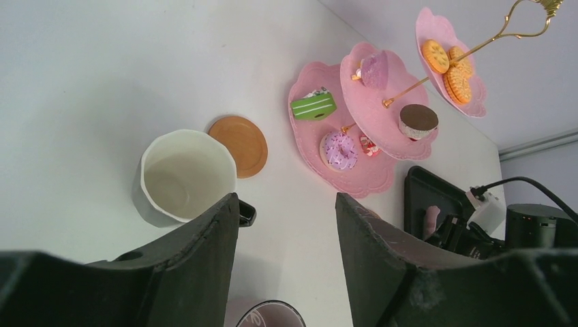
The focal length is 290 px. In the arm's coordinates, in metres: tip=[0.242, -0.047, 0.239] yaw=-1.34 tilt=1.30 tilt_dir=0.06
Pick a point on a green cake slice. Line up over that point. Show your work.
Green cake slice: at (311, 108)
Spot straight below the gripper: (179, 242)
Error right in the picture ≈ 0.165 m
Error up in the picture ≈ 0.212 m
Picture right, in the arm's axes = (cos(yaw), sin(yaw)) = (cos(-1.34), sin(-1.34)) = (0.229, -0.973)
Picture up, in the arm's axes = (-sin(yaw), cos(yaw)) = (0.973, 0.229)
Move = error right · picture right + error up · picture up = 0.165 · (0.229, -0.973) + 0.212 · (0.973, 0.229) = (0.244, -0.112) m
Target = tip + move = (0.242, -0.047) + (0.244, -0.112) = (0.486, -0.159) m
Distance to move = √(0.244² + (-0.112)²) = 0.268 m
Lined up before the move (within 0.02 m)? 0.268 ≥ 0.02, so no
